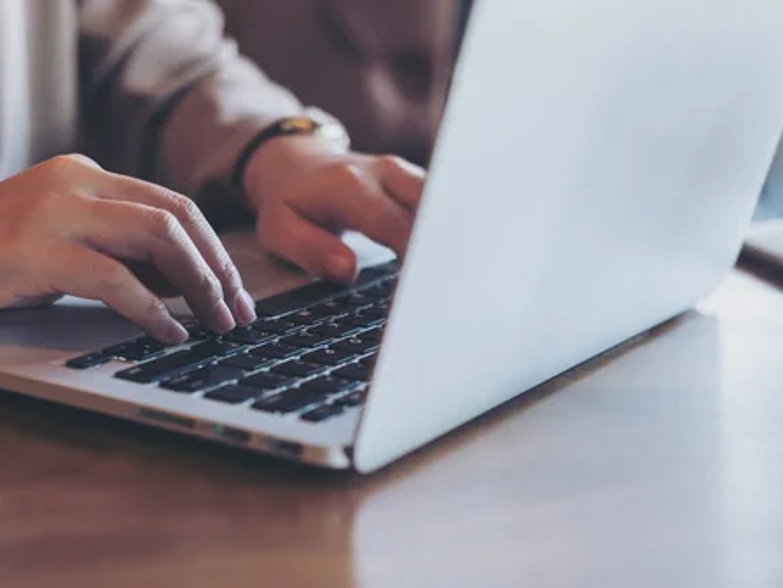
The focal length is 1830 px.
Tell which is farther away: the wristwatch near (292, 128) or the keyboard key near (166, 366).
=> wristwatch
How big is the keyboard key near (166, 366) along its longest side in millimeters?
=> 36
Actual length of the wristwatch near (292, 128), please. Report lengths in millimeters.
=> 63
